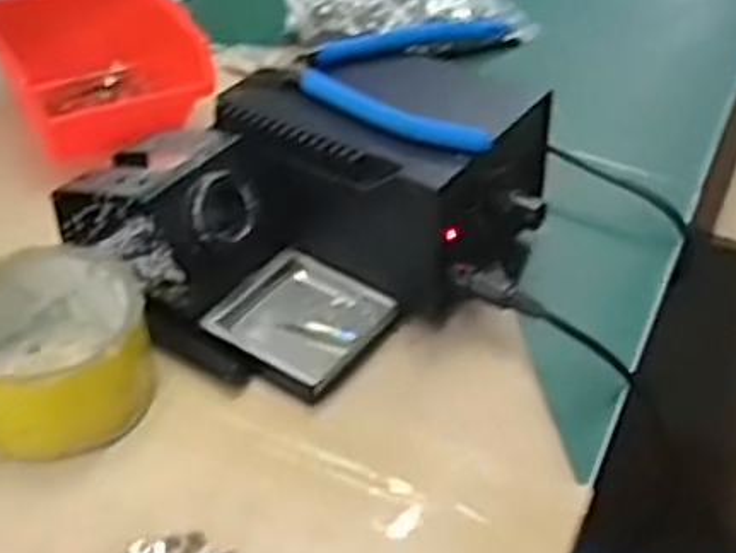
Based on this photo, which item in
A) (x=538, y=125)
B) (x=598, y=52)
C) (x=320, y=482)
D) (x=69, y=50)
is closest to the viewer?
(x=320, y=482)

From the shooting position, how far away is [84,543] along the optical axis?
39.7 cm

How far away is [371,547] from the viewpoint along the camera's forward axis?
1.314ft

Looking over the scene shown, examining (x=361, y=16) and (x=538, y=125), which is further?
(x=361, y=16)

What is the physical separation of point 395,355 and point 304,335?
45 millimetres

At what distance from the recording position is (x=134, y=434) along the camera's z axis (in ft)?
1.440

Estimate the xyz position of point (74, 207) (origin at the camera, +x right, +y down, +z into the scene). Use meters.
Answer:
(-0.147, -0.035, 0.498)

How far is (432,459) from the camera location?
0.443 m

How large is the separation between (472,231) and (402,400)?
0.301ft

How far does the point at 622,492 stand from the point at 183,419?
0.860m

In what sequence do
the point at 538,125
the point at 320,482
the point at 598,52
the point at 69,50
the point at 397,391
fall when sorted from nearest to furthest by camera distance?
the point at 320,482
the point at 397,391
the point at 538,125
the point at 69,50
the point at 598,52

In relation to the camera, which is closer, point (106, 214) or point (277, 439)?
point (277, 439)

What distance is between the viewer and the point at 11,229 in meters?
0.558

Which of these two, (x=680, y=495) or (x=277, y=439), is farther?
(x=680, y=495)

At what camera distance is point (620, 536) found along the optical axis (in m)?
1.204

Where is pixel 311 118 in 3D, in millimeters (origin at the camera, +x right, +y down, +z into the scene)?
(-27, -76, 482)

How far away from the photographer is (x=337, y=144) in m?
0.471

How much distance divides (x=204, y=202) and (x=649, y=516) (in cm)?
89.7

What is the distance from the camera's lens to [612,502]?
1.193 metres

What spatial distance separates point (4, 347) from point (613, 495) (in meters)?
0.895

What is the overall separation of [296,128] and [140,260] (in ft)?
0.378

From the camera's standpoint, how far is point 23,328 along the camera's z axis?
46.8 cm

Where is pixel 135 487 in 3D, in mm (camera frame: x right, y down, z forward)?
(-98, 89, 419)
